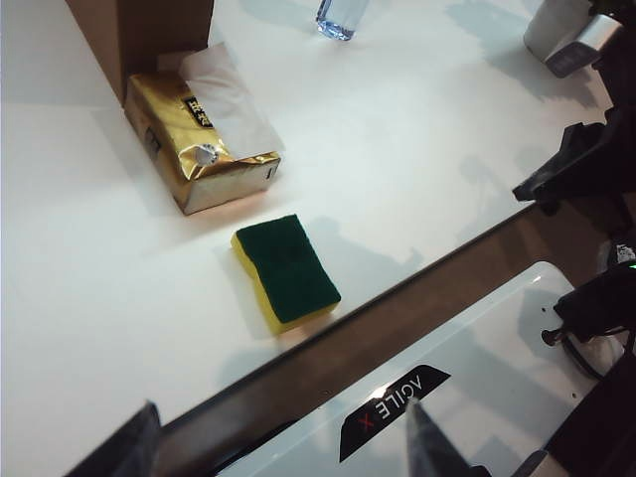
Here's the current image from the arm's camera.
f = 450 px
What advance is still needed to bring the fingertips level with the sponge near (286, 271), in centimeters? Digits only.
29.6
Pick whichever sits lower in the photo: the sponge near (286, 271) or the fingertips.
the fingertips
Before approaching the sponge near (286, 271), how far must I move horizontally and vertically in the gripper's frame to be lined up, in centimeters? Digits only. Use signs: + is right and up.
-3.2, -15.6
